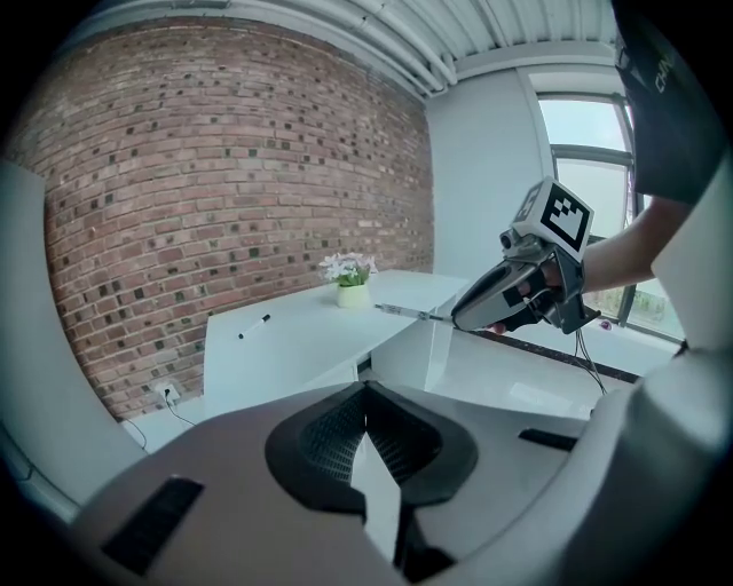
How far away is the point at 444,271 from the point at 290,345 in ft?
6.12

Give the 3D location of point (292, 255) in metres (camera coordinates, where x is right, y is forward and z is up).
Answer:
(-0.392, 0.875, 0.199)

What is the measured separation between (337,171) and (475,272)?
160.5 cm

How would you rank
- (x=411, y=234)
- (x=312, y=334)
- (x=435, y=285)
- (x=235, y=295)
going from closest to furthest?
(x=312, y=334), (x=235, y=295), (x=435, y=285), (x=411, y=234)

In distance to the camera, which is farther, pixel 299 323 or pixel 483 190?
pixel 483 190

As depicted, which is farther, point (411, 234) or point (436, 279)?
point (411, 234)

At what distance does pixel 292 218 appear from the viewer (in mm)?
830

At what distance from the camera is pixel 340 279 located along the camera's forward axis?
61.0 centimetres

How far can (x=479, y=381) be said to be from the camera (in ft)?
3.66

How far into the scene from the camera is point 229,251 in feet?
2.17

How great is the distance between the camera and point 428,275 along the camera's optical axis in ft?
3.90

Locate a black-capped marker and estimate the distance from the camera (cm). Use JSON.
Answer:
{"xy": [254, 325], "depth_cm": 51.0}

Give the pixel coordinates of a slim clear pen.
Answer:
[411, 314]

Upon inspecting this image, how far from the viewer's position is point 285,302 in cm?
74.4

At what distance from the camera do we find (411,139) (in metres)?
1.31

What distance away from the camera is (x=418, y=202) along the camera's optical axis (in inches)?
60.72

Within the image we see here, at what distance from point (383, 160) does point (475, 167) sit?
3.359 feet

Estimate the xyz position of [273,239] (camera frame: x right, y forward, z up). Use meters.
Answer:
(-0.466, 0.789, 0.267)

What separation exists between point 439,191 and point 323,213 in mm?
1444
